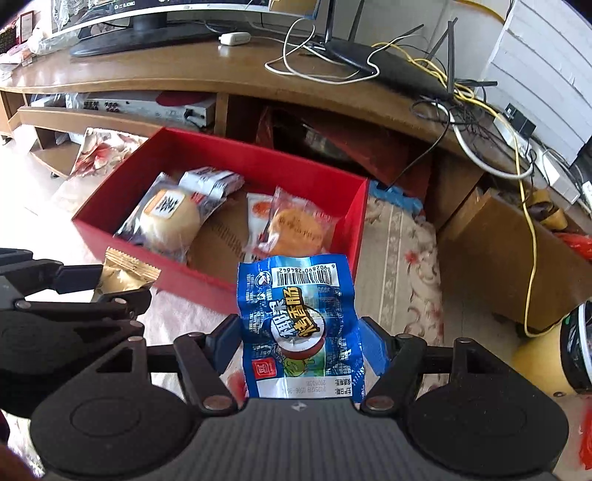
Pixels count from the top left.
> From the camera's point of view, which is nearer: the point at (307, 79) or the point at (319, 227)?
The point at (319, 227)
> Work out how far the point at (135, 328) is from the camera's viewpoint. No need to be exact. Spell it out.
Eleven centimetres
> Work out how far the point at (308, 61) is from the camera's viewpoint. No need to be exact. Spell it out.
Thirty-eight centimetres
> I'm trying to tell which is farther from the camera, the point at (118, 184) or the point at (258, 332).
The point at (118, 184)
> What's the distance to the point at (298, 362) from the camera position? No need to be exact. Spell it out.
Thirteen centimetres
